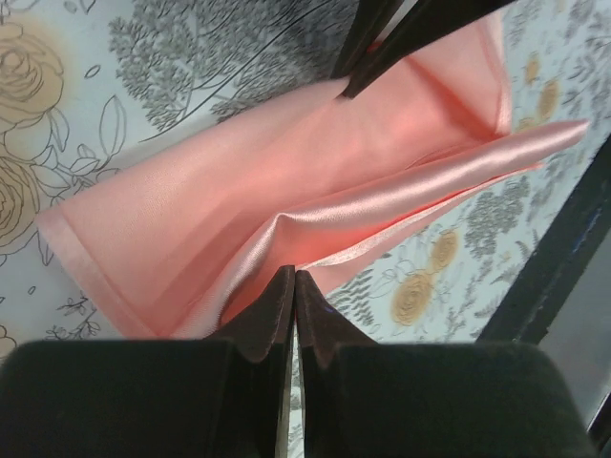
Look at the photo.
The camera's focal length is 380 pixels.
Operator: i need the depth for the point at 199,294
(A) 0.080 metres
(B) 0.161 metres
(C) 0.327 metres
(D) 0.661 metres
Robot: B
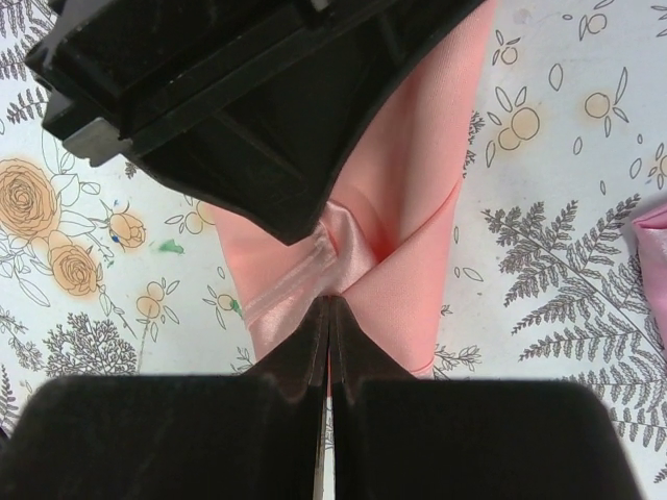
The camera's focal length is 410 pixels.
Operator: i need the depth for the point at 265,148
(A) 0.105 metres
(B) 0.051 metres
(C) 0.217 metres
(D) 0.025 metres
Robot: A
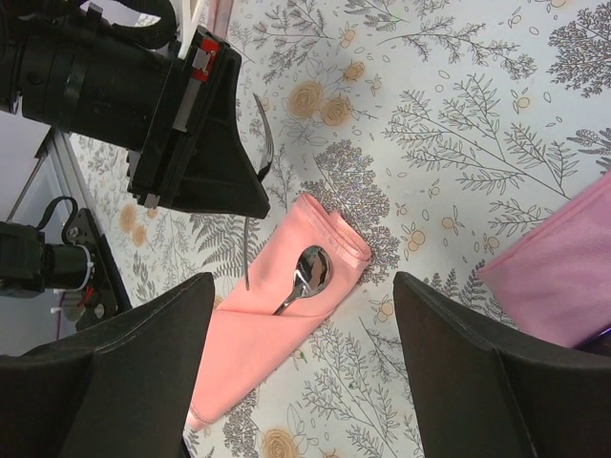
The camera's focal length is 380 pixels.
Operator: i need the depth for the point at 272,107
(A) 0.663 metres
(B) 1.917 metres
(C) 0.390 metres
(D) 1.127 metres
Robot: C
